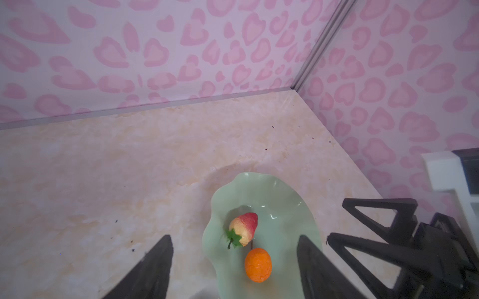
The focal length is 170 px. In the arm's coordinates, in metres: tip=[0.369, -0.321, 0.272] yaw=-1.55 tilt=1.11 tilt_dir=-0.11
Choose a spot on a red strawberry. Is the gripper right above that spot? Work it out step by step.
Red strawberry: at (243, 225)
Where the gripper would land: (194, 269)
Error right in the image ≈ 0.077 m
Error up in the image ≈ 0.060 m
Image right, in the arm's axes = (cos(yaw), sin(yaw)) = (cos(-1.55), sin(-1.55)) = (0.021, -1.000)
Image up, in the arm's axes = (-sin(yaw), cos(yaw)) = (1.000, 0.021)
Move = error right × image right + error up × image up = 0.077 × (0.021, -1.000) + 0.060 × (1.000, 0.021) = (0.062, -0.076) m
New position = tip + move = (0.369, -0.321) + (0.062, -0.076) = (0.431, -0.397) m
Length of the move = √(0.062² + (-0.076)²) = 0.098 m
Lined up (within 0.02 m)? 0.098 ≥ 0.02, so no
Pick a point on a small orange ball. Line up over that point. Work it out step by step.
Small orange ball: at (258, 266)
Where the gripper would land: (194, 269)
Error right in the image ≈ 0.105 m
Error up in the image ≈ 0.002 m
Image right, in the arm's axes = (cos(yaw), sin(yaw)) = (cos(-1.55), sin(-1.55)) = (0.021, -1.000)
Image up, in the arm's axes = (-sin(yaw), cos(yaw)) = (1.000, 0.021)
Move = error right × image right + error up × image up = 0.105 × (0.021, -1.000) + 0.002 × (1.000, 0.021) = (0.004, -0.105) m
New position = tip + move = (0.369, -0.321) + (0.004, -0.105) = (0.373, -0.426) m
Length of the move = √(0.004² + (-0.105)²) = 0.105 m
Already lined up (within 0.02 m)? 0.105 ≥ 0.02, so no
